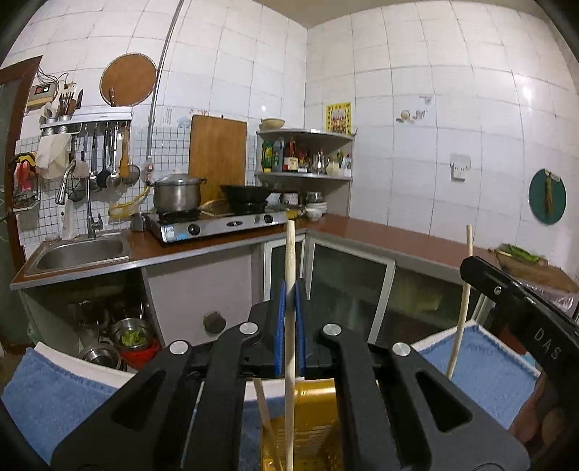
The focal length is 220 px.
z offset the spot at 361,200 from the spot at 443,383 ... 1609 mm.
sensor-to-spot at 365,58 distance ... 1361 mm.
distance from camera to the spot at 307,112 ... 1873 mm.
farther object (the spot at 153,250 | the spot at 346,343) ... The spot at 153,250.
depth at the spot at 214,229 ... 962 mm.
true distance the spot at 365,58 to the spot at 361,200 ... 1224 mm.
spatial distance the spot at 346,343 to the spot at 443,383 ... 36 mm.
